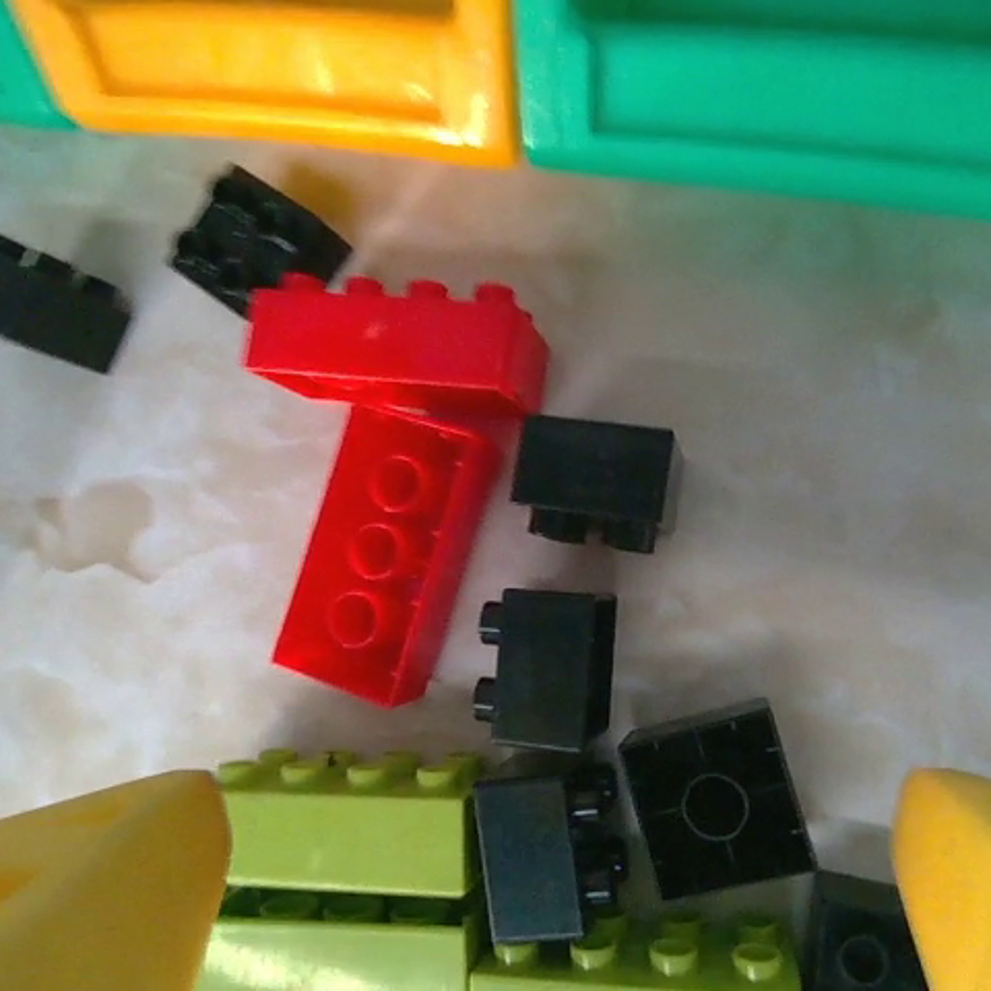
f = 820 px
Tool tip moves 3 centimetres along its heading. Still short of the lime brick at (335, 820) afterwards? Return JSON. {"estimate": true}
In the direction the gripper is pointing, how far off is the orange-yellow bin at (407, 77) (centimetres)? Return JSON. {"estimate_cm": 12}
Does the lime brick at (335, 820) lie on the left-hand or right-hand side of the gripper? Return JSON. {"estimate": "left"}
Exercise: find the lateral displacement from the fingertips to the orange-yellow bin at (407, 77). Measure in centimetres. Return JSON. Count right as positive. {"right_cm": -3}
